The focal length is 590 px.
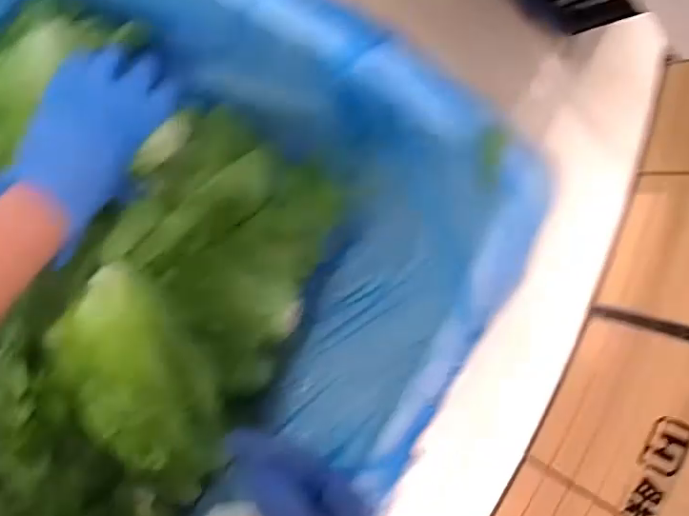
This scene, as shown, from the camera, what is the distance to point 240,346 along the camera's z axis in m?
0.49

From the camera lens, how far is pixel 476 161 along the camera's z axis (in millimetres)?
352

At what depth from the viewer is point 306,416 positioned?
1.416 ft

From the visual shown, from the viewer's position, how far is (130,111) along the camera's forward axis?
36.3 cm

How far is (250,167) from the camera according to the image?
0.48 m

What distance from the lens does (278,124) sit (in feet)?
1.61

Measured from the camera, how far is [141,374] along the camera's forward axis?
39.8cm
